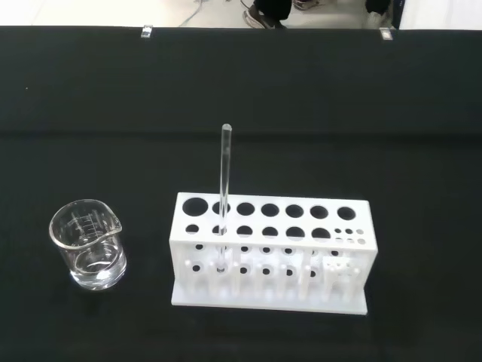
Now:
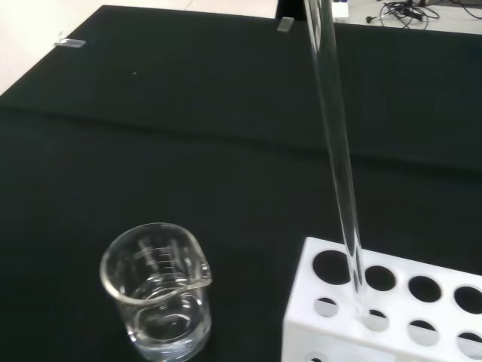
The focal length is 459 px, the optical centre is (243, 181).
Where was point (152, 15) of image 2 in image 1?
[30, 31]
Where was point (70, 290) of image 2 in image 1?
[20, 258]
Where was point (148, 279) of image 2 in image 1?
[79, 238]
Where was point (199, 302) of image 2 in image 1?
[116, 248]
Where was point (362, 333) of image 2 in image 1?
[212, 239]
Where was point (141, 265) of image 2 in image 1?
[73, 229]
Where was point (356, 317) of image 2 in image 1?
[209, 231]
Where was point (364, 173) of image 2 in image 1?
[217, 146]
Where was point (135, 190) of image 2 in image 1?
[51, 182]
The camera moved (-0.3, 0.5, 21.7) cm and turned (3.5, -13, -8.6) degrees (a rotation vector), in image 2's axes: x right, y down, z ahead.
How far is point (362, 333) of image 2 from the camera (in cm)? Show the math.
Match in image 1: (212, 239)
Lens distortion: small
With the camera's turn undone = (212, 239) rotated by (-3.5, 13, 8.6) degrees = (306, 271)
Parallax in y = 271 - 333 = -62 px
Pixels from centre = 271 - 181 = 90 px
Depth = (focal length * move down - pixels from centre * move ahead) / parallax = (459 * 0.5 - 90 * 21.7) / (-62) = (229.5 - 1953) / (-62) = -1723.5 / (-62) = 27.8 cm
